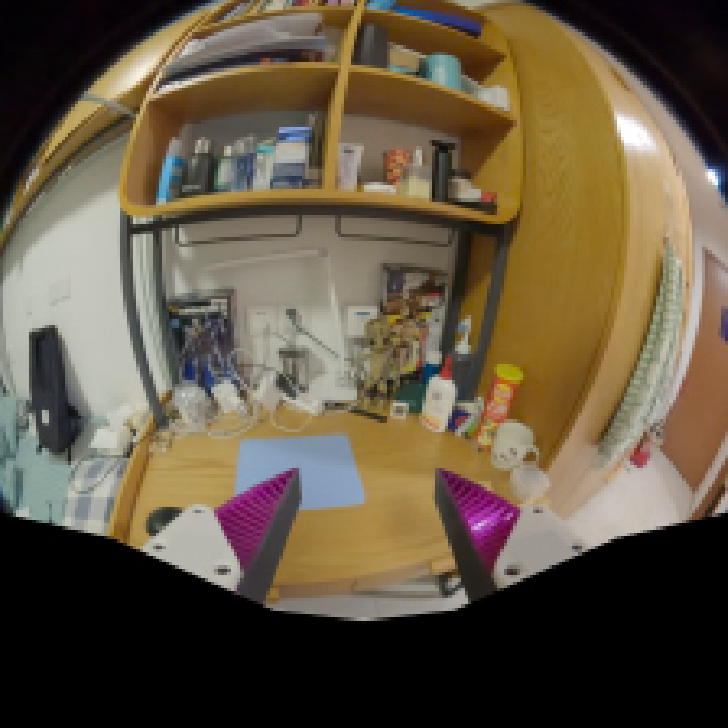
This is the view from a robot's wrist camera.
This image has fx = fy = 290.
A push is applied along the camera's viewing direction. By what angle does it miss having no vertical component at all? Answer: About 29 deg.
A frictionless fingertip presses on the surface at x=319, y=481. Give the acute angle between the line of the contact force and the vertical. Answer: About 0 deg.
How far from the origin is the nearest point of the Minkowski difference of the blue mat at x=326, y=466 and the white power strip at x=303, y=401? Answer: About 75 mm.
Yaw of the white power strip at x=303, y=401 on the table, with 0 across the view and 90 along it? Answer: About 26 deg.
